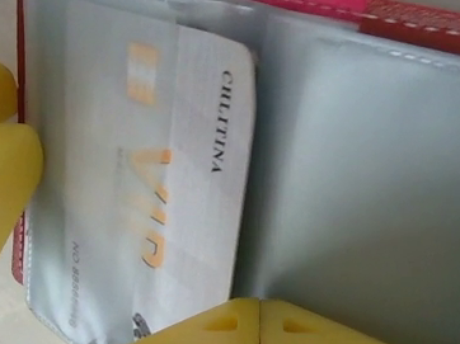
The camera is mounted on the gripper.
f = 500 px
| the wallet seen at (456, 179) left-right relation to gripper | right |
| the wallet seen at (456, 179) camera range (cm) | 7.1 |
